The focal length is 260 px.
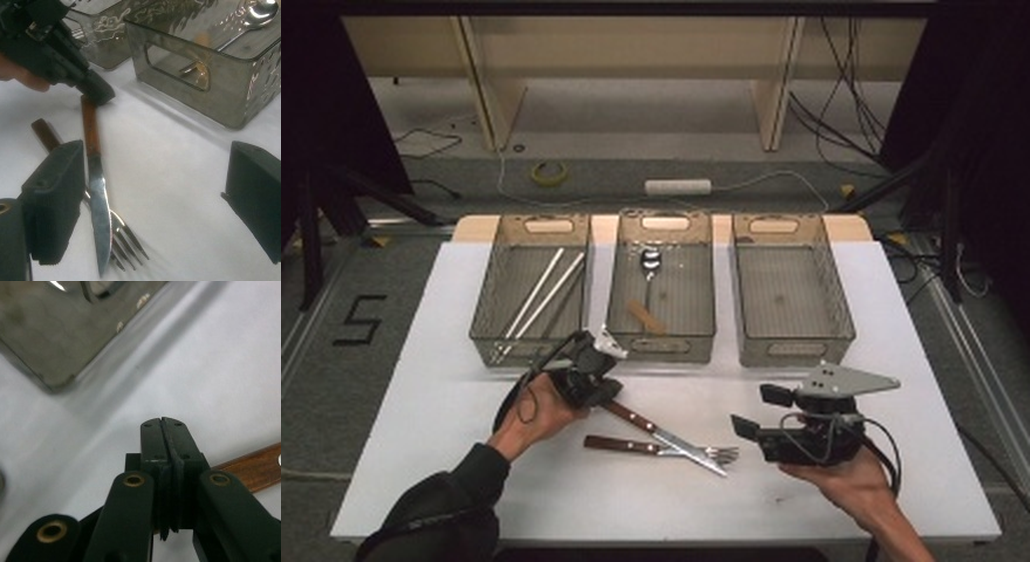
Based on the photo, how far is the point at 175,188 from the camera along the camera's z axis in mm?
214

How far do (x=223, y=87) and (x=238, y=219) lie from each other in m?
0.107

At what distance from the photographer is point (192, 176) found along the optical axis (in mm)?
219

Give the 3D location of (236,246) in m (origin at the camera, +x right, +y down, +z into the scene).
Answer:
(0.066, 0.073, 0.176)

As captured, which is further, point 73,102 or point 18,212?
point 73,102

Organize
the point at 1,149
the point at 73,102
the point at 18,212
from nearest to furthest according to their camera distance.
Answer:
the point at 18,212, the point at 1,149, the point at 73,102

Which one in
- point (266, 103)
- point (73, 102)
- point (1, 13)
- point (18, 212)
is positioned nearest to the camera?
point (18, 212)

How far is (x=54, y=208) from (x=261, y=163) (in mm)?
64

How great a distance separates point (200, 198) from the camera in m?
0.204

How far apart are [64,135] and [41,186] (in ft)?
0.716

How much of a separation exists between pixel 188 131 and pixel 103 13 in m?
0.171

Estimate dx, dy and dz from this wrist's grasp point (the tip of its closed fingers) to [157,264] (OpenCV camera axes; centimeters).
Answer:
(0.6, 7.9, 6.4)

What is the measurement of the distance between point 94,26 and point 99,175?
0.181 m

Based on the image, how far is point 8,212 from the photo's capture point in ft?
0.203

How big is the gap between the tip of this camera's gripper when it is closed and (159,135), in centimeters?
14.4

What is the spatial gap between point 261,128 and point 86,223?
0.591ft

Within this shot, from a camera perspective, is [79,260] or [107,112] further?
[107,112]

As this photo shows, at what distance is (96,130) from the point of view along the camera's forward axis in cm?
26.5

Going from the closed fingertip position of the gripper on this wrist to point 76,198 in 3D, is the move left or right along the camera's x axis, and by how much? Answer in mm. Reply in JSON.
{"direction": "left", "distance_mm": 27}

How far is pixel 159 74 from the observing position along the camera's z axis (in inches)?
10.91

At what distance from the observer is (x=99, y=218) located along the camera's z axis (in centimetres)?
19.9

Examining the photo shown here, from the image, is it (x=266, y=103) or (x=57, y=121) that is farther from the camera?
(x=57, y=121)

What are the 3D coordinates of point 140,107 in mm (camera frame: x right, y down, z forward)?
(1, -38, 288)

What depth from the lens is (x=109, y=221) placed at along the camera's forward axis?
198 mm

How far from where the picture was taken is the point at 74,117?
29.3 centimetres

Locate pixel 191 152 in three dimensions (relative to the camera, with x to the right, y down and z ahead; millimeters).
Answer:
(47, 11, 235)

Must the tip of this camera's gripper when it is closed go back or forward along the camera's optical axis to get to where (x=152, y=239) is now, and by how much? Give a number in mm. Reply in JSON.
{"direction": "forward", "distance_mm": 76}
